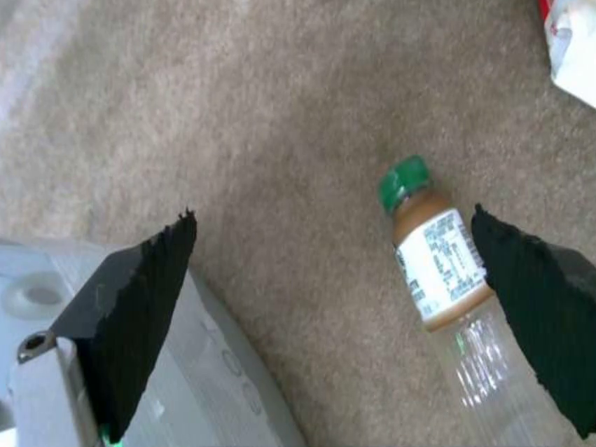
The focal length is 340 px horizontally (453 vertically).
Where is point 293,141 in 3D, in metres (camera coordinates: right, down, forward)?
(-0.004, -0.062, 0.345)

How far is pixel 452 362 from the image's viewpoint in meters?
0.270

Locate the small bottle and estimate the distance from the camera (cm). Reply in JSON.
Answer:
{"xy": [437, 270], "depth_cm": 23.6}

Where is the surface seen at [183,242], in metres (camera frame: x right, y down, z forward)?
(-0.039, 0.005, 0.118)

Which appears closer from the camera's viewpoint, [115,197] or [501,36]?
[501,36]

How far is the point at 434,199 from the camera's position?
24.7 centimetres

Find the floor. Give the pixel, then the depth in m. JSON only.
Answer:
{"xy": [252, 115], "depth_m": 0.367}

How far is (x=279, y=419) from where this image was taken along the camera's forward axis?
0.874ft

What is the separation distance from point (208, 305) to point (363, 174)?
0.163 m

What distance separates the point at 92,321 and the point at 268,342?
0.273 meters

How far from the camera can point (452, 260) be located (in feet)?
0.767

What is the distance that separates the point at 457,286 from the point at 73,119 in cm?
52.2

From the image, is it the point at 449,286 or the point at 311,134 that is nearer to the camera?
the point at 449,286

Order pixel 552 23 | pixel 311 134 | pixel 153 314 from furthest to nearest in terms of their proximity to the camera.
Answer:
pixel 311 134 > pixel 552 23 > pixel 153 314

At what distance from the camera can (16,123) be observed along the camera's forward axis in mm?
552

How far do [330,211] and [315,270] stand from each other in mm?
44

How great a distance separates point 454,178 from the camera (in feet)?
0.920

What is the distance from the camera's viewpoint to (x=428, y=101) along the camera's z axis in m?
0.292

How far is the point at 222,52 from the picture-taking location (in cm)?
39.0
